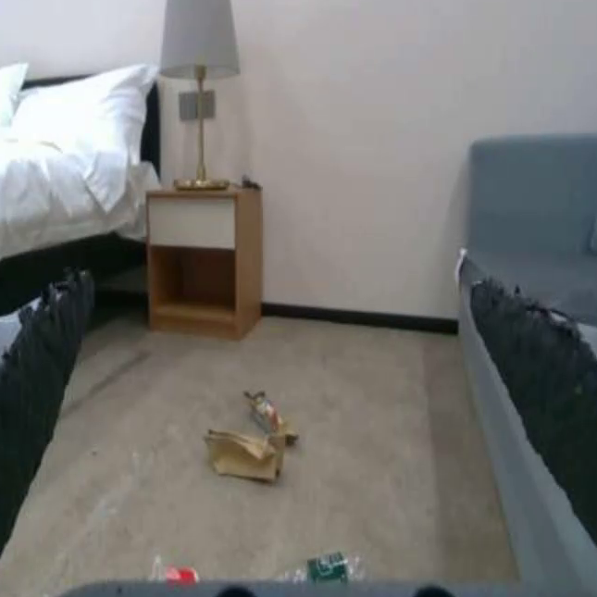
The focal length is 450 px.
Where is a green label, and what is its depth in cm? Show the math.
Location: (329, 567)
Edges: (308, 567), (346, 567)
Size in pixels = 346 − 308 = 38 px
Physical size ≈ 5.8 cm
Depth = focal length × physical size ÷ size in pixels = 450 × 5.8 ÷ 38 = 68.7 cm
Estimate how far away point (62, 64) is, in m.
2.279
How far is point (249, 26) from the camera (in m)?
1.942
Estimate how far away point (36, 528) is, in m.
0.857
